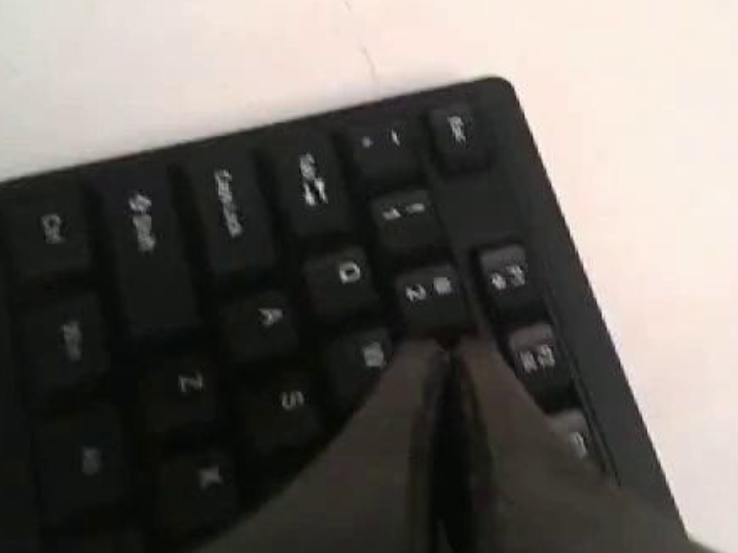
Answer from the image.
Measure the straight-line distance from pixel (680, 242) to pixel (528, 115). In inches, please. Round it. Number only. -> 2
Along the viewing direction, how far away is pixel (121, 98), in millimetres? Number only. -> 220
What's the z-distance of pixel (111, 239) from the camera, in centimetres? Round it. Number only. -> 19
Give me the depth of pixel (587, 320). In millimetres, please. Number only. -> 190
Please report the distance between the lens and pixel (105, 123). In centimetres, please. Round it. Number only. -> 22
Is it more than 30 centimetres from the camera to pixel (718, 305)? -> No
